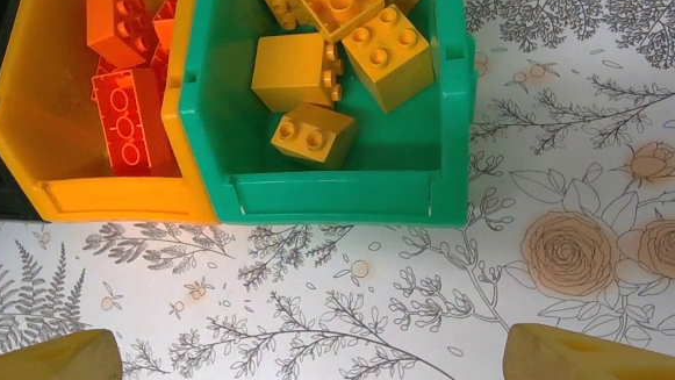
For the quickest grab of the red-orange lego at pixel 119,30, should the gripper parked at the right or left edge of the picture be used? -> Left
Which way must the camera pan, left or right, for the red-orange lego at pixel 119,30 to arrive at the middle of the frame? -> Left
